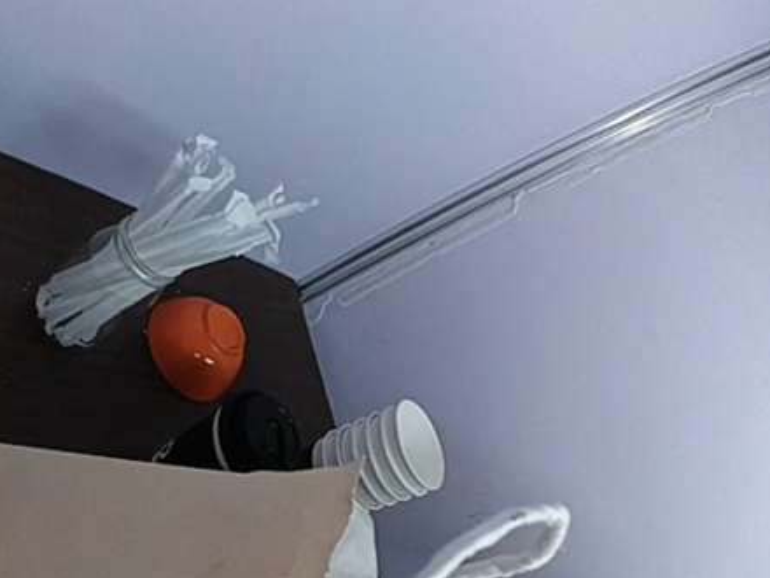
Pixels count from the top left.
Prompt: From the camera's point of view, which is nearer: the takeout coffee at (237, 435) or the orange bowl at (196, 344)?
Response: Closer: the takeout coffee

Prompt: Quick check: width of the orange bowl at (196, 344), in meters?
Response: Close to 0.096 m.

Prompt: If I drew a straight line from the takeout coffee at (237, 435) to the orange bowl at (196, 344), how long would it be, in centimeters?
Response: 15.7 cm or so.

